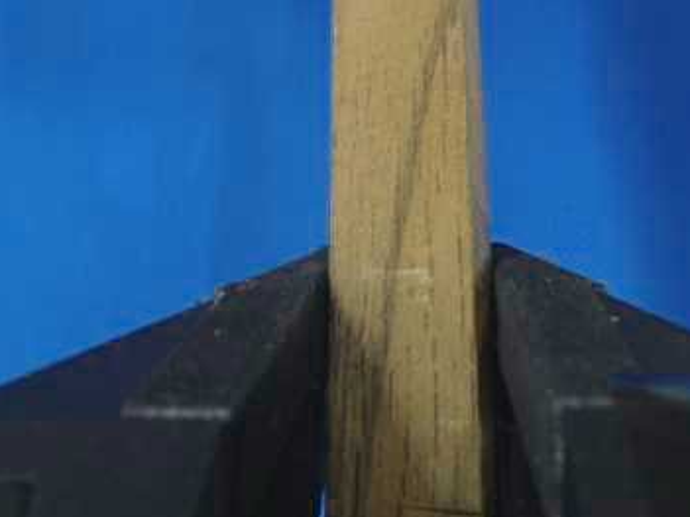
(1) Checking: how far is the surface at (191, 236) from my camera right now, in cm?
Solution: 25.7 cm
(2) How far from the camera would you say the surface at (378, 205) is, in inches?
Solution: 5.4 in
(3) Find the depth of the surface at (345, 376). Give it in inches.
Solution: 5.3 in
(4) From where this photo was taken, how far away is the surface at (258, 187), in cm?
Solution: 25.9 cm
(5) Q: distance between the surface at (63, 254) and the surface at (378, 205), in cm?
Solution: 13.5 cm
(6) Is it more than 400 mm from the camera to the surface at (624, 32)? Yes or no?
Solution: No
